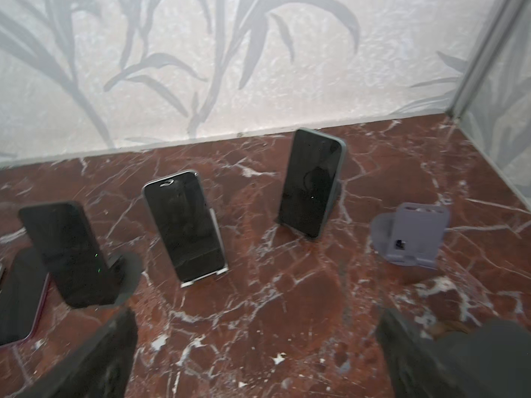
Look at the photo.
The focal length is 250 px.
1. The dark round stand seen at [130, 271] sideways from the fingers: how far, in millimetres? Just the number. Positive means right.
-193
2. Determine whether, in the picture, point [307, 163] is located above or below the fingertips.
above
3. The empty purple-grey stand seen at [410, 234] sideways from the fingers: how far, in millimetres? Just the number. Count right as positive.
+205
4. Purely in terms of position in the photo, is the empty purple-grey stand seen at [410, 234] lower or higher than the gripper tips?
higher
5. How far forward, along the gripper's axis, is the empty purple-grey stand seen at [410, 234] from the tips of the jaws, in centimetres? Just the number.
19.7
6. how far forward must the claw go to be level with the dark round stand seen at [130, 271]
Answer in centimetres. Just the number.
23.7
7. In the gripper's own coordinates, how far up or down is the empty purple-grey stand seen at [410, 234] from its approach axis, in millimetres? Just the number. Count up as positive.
-124
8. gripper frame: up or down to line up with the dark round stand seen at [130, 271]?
down
